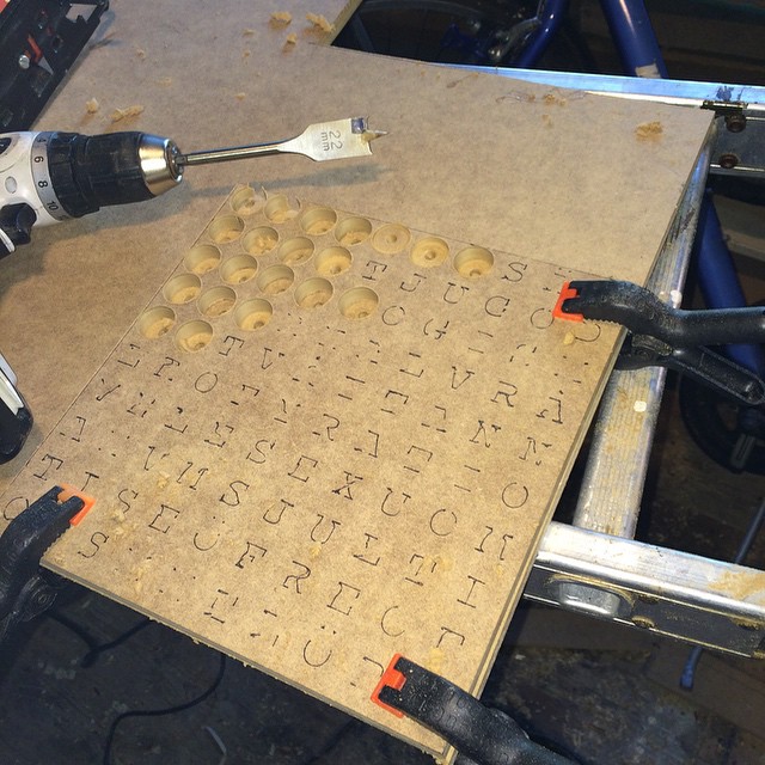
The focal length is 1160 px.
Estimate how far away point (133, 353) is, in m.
0.684
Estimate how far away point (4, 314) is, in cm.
72.0
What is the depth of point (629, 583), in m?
0.572
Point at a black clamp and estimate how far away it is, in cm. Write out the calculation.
Location: (458, 718)
Edge pixels: (381, 678), (573, 764)
Size in pixels = √((573 − 381)² + (764 − 678)²) = 210 px
Actual size ≈ 9.8 cm
Distance = focal length × actual size ÷ size in pixels = 1160 × 9.8 ÷ 210 = 54.1 cm
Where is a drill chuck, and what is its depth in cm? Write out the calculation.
Location: (102, 170)
Edge pixels: (35, 176), (176, 164)
Size in pixels = √((176 − 35)² + (176 − 164)²) = 142 px
Actual size ≈ 8.5 cm
Distance = focal length × actual size ÷ size in pixels = 1160 × 8.5 ÷ 142 = 69.4 cm
